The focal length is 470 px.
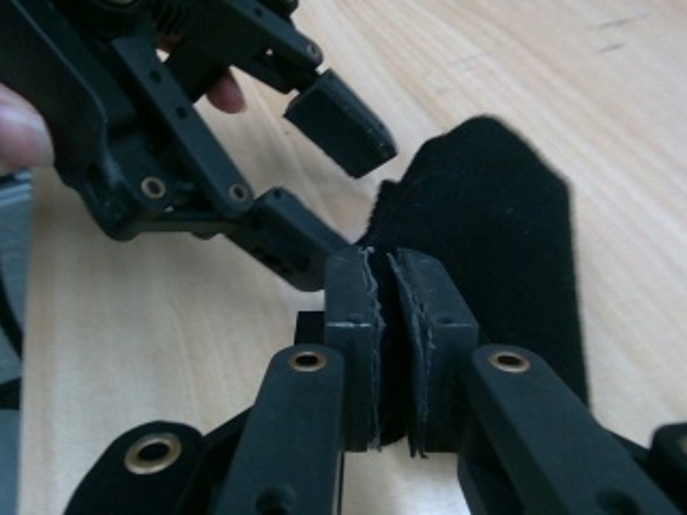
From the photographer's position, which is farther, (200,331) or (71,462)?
(200,331)

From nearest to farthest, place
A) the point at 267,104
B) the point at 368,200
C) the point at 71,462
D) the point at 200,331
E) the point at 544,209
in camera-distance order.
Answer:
1. the point at 544,209
2. the point at 71,462
3. the point at 200,331
4. the point at 368,200
5. the point at 267,104

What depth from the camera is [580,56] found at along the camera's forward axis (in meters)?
0.244

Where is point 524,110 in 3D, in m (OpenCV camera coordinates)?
(0.086, -0.069, 0.220)

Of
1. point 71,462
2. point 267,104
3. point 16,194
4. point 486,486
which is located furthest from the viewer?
point 16,194

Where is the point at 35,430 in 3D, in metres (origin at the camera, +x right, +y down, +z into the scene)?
(-0.094, 0.053, 0.140)

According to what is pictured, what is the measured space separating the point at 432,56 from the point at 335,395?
0.232 meters

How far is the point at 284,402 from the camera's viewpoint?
60 millimetres

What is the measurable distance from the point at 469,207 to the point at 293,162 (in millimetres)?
117

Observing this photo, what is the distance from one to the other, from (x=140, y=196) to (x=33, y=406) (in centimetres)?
9.0

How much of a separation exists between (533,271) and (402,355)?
1.47 inches

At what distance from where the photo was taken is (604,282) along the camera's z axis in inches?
6.40

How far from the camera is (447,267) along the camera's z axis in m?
0.099

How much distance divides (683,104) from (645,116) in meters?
0.022

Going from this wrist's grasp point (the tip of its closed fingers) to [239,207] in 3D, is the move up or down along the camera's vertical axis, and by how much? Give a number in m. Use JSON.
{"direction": "up", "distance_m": 0.019}

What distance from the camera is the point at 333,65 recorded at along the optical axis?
251 millimetres

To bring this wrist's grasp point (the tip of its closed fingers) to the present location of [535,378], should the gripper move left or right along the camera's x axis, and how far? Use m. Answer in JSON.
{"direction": "right", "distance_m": 0.018}

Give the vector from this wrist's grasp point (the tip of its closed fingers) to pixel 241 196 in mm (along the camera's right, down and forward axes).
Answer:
(-34, -22, 8)

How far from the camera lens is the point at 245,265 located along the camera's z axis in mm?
174

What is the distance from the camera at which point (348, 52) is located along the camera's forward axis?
0.258m

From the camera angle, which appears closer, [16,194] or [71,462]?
[71,462]

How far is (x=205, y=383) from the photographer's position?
147 millimetres

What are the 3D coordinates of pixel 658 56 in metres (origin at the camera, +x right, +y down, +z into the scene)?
(0.162, -0.104, 0.240)

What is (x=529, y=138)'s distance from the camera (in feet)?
0.682

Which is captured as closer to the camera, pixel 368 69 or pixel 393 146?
pixel 393 146

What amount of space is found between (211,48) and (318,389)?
12.8 cm

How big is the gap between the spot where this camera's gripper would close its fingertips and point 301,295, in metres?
0.058
